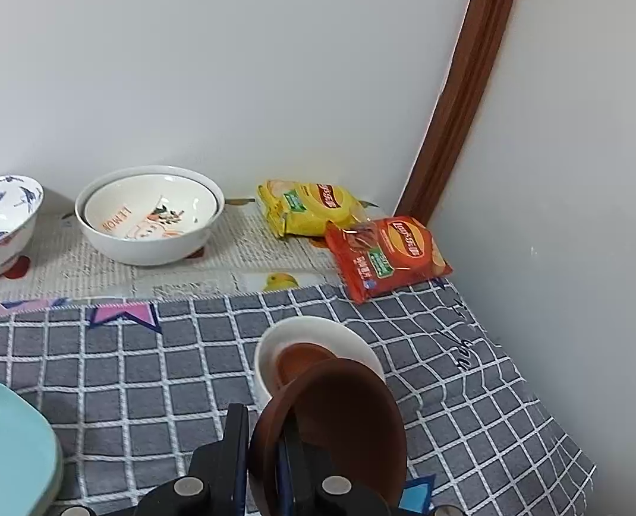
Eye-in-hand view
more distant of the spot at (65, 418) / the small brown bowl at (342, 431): The spot at (65, 418).
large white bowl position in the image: (151, 212)
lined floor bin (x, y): No lined floor bin visible.
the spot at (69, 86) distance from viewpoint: 37.7 cm.
